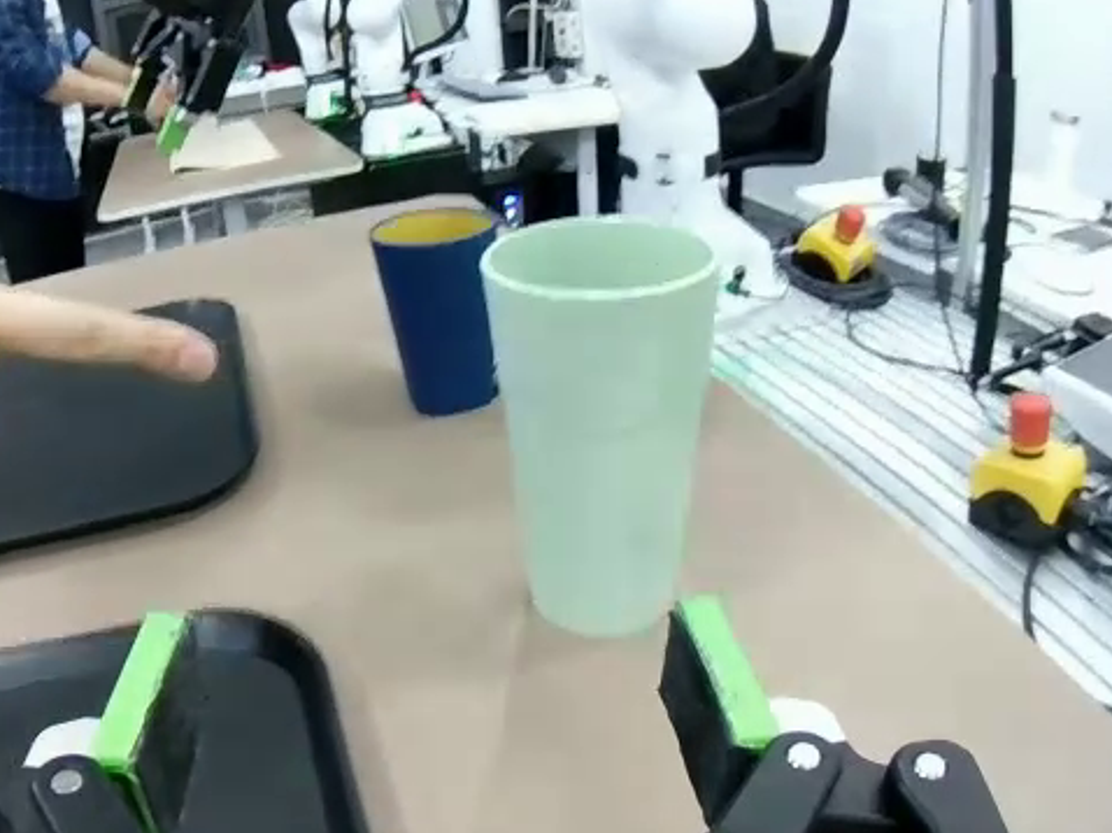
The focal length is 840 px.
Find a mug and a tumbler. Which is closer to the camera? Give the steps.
Mug: pixel (436, 308), depth ≈ 49.8 cm
Tumbler: pixel (603, 426), depth ≈ 29.2 cm
Compare the depths: 29.2 < 49.8
Closer: tumbler
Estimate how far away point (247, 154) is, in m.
2.06
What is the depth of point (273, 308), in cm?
74.6
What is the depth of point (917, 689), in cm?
29.2
